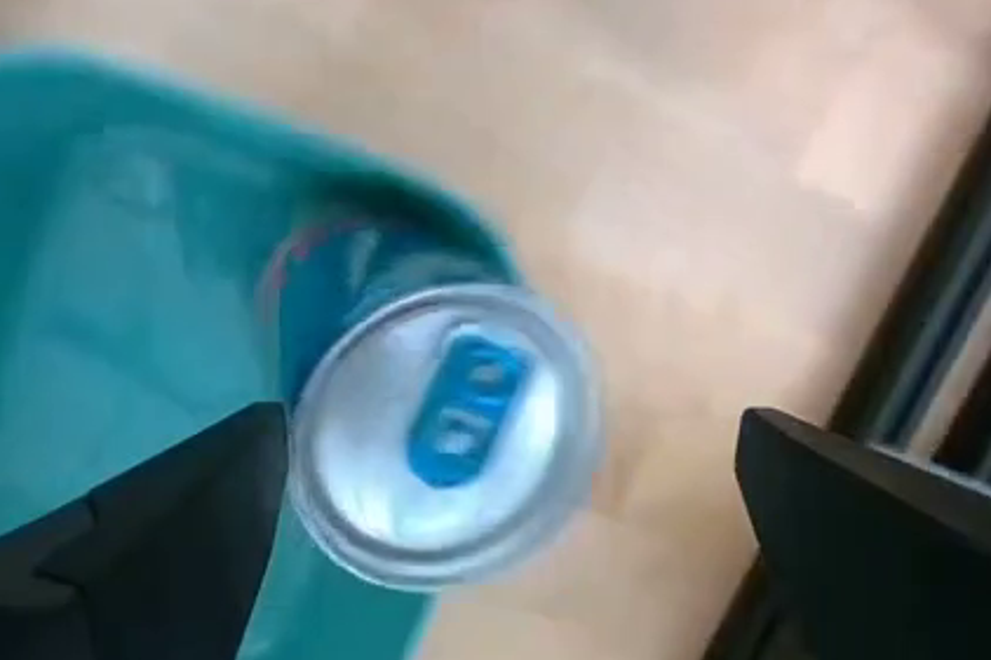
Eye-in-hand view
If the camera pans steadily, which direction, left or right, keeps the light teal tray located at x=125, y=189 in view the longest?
Left.

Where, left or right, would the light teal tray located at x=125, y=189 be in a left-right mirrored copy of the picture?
Right.

